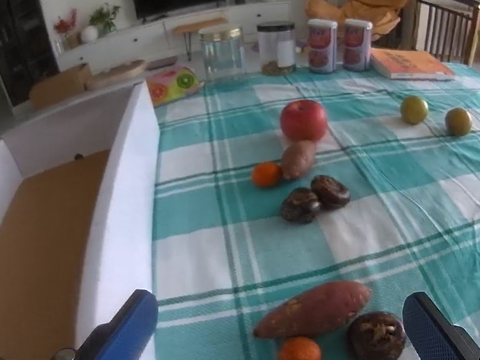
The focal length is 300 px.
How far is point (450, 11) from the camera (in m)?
1.565
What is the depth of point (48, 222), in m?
0.323
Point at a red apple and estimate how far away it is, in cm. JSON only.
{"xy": [303, 120], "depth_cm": 38.0}
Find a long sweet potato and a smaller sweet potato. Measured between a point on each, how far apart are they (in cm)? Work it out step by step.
Long sweet potato: at (313, 309), depth ≈ 21.4 cm
Smaller sweet potato: at (297, 159), depth ≈ 34.2 cm
Offset across the image ≈ 13.4 cm
Depth offset = 34.2 − 21.4 = 12.8 cm
Distance = √(offset across the image² + depth offset²) = √(13.4² + 12.8²) = 18.5 cm
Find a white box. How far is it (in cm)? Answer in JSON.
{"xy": [123, 198], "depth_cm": 24.0}
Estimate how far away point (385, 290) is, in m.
0.253
